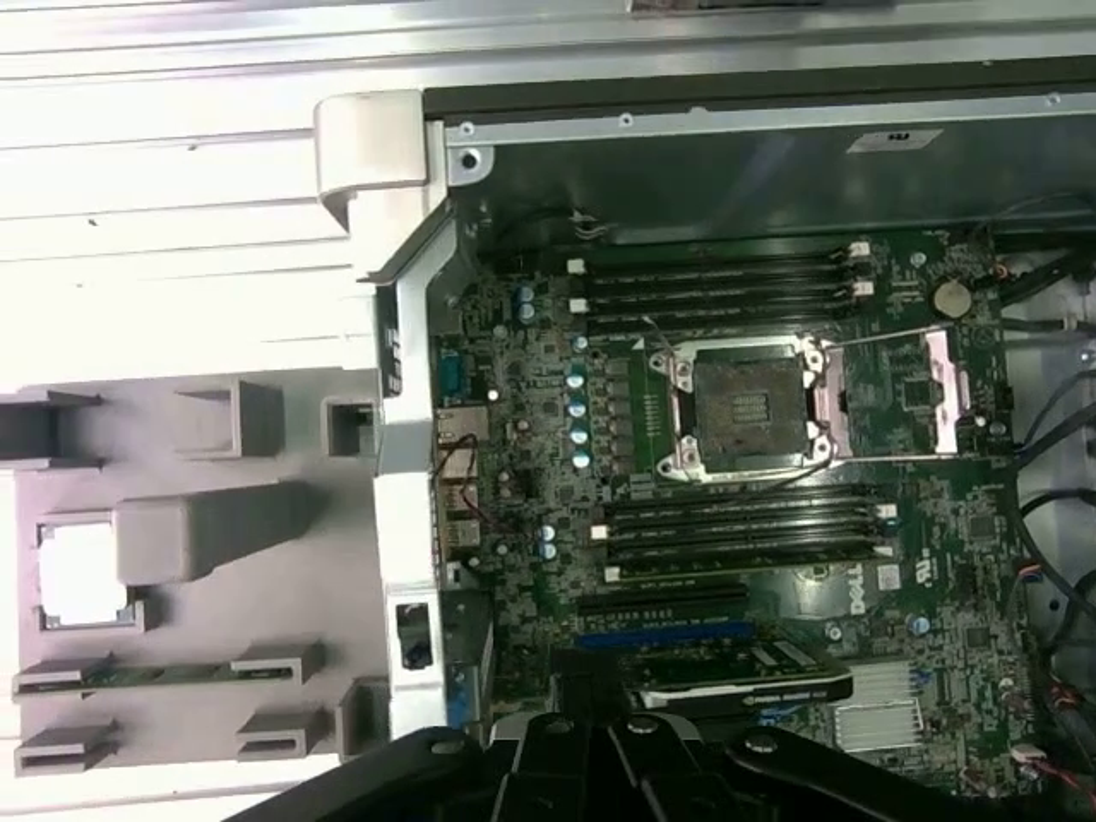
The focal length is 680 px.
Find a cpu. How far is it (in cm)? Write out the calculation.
Position in the image: (83, 571)
Opposite edges: (77, 522), (85, 625)
Apparent span = sqrt((85 - 77)**2 + (625 - 522)**2) = 103 px
True span ~ 5.3 cm
Distance from the camera = focal length * true span / apparent span = 680 * 5.3 / 103 = 35.0 cm
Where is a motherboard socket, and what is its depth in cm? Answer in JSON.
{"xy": [749, 401], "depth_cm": 36.0}
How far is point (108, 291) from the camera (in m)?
0.376
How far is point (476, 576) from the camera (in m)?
0.355
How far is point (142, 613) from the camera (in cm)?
35.0
